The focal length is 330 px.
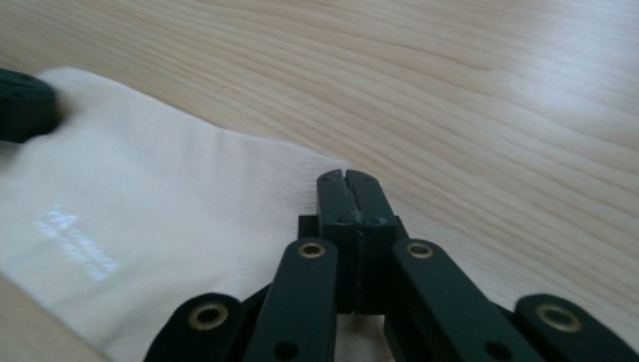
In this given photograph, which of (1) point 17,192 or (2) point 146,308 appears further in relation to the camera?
(1) point 17,192

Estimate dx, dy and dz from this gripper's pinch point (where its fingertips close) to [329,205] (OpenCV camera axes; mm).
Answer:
(-6, 0, -29)

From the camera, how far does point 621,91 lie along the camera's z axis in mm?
139

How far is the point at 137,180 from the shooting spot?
134 mm

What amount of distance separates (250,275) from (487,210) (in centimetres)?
8.5

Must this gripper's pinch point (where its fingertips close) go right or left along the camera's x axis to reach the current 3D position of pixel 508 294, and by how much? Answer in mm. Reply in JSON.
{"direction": "right", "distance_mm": 51}

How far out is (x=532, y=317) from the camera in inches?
2.17

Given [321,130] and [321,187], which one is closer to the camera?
[321,187]

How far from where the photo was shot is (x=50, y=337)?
4.19 inches

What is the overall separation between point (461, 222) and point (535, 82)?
0.265ft

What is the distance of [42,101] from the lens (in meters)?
0.14

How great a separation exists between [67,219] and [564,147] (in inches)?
7.78

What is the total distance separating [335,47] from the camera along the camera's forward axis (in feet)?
0.55

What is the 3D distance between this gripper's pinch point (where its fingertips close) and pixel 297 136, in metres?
0.04

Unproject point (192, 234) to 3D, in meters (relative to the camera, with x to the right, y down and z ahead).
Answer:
(-0.047, 0.020, 0.121)

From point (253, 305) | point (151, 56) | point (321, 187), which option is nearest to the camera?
point (253, 305)

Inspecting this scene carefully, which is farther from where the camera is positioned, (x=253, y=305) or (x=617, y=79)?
(x=617, y=79)

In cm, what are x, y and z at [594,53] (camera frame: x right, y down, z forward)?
(12.8, -5.9, 15.2)

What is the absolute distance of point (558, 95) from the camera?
0.14 metres

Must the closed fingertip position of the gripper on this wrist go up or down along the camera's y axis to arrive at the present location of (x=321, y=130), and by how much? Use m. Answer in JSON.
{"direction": "up", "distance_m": 0.028}

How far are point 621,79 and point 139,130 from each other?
0.706 feet

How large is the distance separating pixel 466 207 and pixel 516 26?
11.0 centimetres

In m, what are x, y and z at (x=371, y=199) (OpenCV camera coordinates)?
(0.014, 0.005, 0.086)

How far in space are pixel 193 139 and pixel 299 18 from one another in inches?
3.66

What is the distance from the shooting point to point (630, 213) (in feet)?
0.37

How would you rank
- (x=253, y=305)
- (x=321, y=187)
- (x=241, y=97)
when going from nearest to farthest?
(x=253, y=305) → (x=321, y=187) → (x=241, y=97)

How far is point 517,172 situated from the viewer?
124mm
